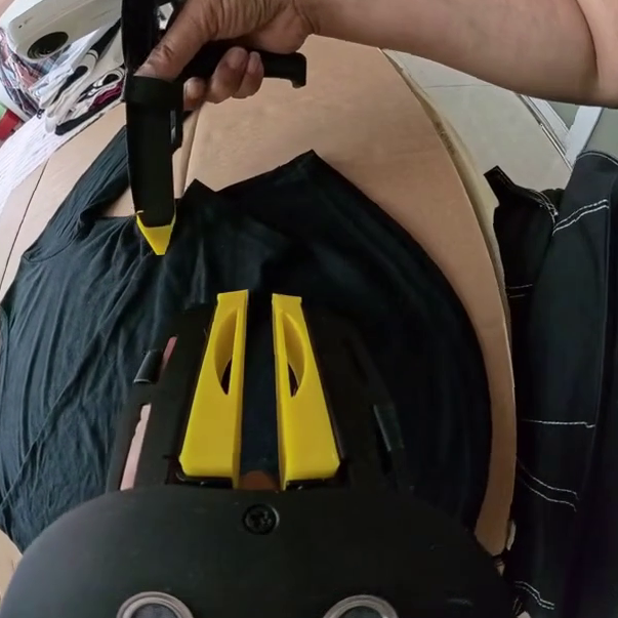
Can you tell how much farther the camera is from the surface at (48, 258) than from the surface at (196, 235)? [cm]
about 9.2 centimetres
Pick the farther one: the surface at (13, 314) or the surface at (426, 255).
the surface at (13, 314)
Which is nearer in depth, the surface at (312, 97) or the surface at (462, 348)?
the surface at (462, 348)
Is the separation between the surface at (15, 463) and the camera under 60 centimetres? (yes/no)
yes
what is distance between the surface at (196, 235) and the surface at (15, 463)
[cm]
about 44.9 centimetres
